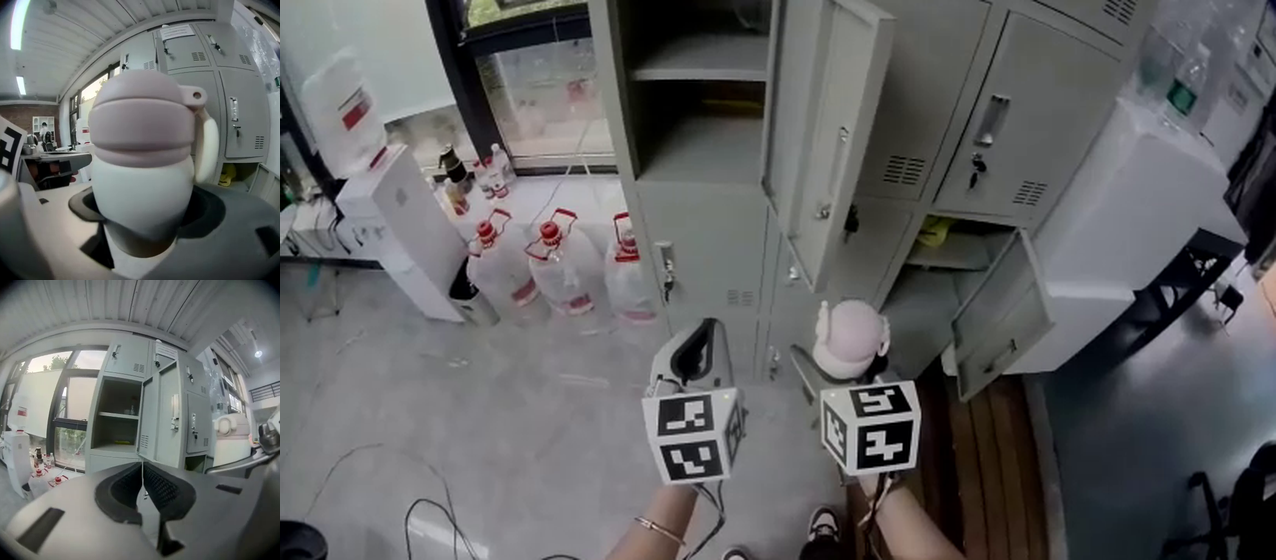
1. Please compare the spot at (82, 103) and the spot at (110, 163) and say which is nearer to the camera.
It's the spot at (110, 163).
2. Checking: how far is the spot at (73, 122) from my camera right now? No need to be exact.
Maybe 264cm.
3. When you look at this picture and think about how far things are from the camera, which would you say is nearer, the spot at (156, 212) or the spot at (80, 92)?
It looks like the spot at (156, 212) is nearer.
4. Say the depth of the cup @ (142, 159). No need to be exact.
5cm or so.
5. Ranking the spot at (153, 90) and the spot at (86, 70) by distance from the camera, which comes out farther?
Looks like the spot at (86, 70).
